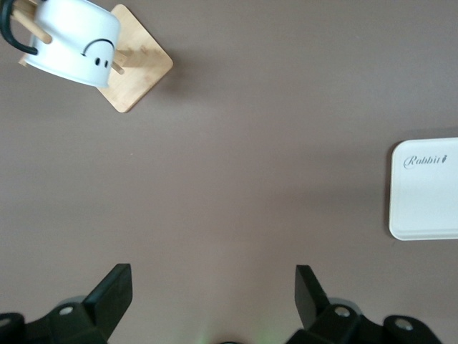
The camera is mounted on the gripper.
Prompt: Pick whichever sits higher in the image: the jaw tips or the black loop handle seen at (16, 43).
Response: The black loop handle seen at (16, 43) is higher in the image.

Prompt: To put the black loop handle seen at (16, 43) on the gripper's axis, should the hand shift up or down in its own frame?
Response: In the tool frame, the vertical direction toward the black loop handle seen at (16, 43) is up.

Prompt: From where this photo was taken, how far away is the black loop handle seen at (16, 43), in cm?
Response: 31.2 centimeters or so.

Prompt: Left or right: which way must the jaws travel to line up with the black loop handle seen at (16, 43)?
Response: It's left for the black loop handle seen at (16, 43).

